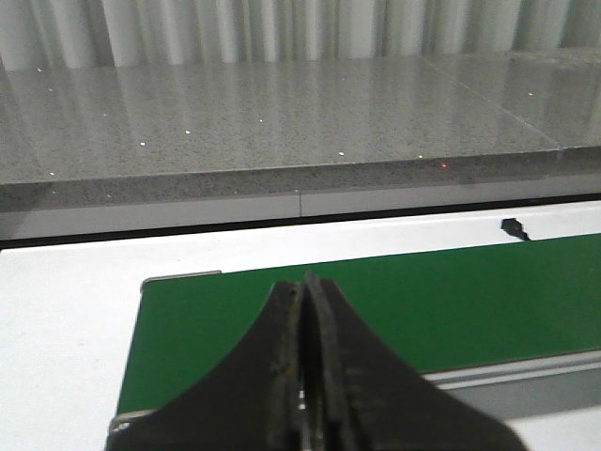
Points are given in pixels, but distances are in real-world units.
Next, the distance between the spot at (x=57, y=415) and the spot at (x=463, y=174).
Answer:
~56.2 centimeters
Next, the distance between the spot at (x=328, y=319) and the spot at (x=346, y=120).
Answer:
~70.2 centimeters
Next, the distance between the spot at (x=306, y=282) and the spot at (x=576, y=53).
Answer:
~132.8 centimeters
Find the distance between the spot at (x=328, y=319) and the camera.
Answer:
~9.6 centimeters
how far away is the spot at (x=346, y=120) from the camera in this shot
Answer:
~77.5 centimeters
